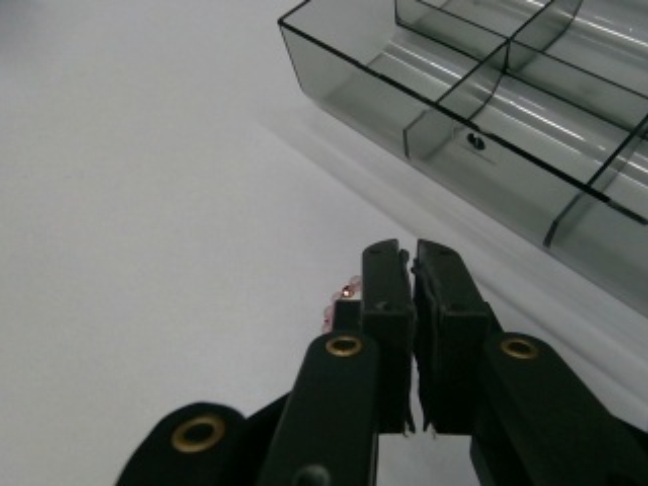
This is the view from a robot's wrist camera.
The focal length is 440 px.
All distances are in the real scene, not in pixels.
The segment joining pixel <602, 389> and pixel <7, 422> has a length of 19.3 cm.
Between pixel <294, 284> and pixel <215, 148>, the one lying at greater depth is pixel <215, 148>.
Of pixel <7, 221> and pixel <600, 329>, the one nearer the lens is pixel <600, 329>.
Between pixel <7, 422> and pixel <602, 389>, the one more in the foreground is pixel <602, 389>.
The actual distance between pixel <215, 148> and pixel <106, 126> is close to 6.5 cm.
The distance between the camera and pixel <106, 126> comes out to 22.5 cm.
